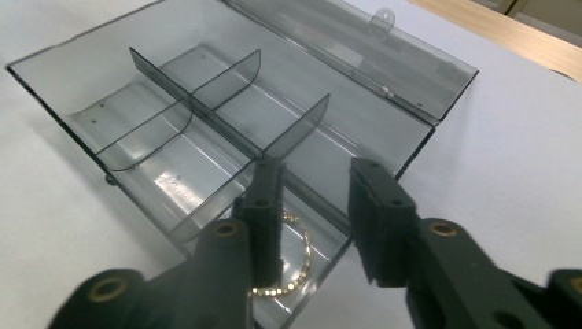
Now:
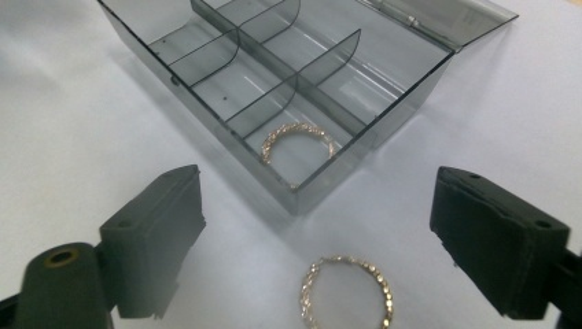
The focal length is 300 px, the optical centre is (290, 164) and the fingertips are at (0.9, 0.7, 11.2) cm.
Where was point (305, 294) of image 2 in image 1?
out of view
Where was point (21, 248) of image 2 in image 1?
out of view
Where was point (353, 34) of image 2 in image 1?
[322, 100]
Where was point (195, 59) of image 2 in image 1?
[143, 132]
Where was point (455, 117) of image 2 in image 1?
[434, 185]
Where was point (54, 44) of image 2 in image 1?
out of view
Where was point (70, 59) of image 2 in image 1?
out of view
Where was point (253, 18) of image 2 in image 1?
[209, 82]
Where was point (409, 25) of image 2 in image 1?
[384, 96]
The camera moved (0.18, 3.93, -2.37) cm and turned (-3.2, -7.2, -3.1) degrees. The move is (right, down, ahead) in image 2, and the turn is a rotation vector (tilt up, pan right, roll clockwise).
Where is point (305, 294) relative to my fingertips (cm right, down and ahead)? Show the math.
In image 1: out of view, so can't triangulate
Estimated depth: about 14.1 cm
Right of the camera = (x - centre x) * depth / focal length = (305 - 290) * 14.1 / 300 = 0.7 cm
Down from the camera = (y - centre y) * depth / focal length = (294 - 164) * 14.1 / 300 = 6.1 cm
From the fingertips = (right, down, depth) - fingertips = (0.7, 6.1, 14.1) - (0.9, 0.7, 11.2) = (-0.2, 5.4, 2.9) cm
If I closed now, would that point be between the fingertips? no
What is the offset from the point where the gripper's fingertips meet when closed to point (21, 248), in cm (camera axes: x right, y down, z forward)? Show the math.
In image 1: out of view, so can't triangulate
Estimated depth: about 15.5 cm
Right of the camera: about -14.1 cm
Down from the camera: about 4.4 cm
From the fingertips = (right, down, depth) - fingertips = (-14.1, 4.4, 15.5) - (0.9, 0.7, 11.2) = (-15.0, 3.7, 4.3) cm
If I closed now, would that point be between the fingertips? no
